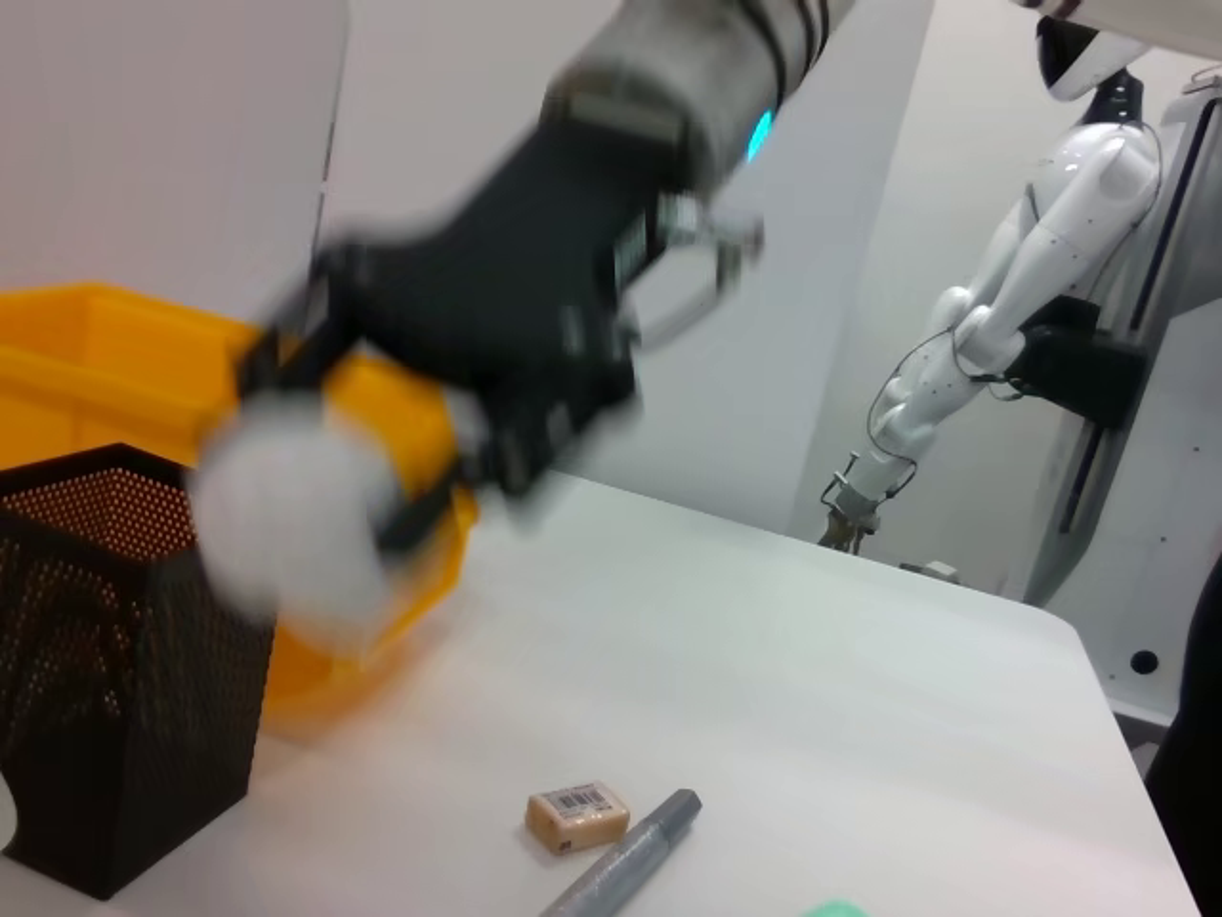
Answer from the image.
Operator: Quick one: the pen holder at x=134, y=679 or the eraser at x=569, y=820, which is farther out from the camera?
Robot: eraser
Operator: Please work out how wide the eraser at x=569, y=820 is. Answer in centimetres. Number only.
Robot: 2.3
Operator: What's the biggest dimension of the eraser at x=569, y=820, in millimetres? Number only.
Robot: 37
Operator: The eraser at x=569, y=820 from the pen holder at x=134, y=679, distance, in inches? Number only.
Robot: 6.3
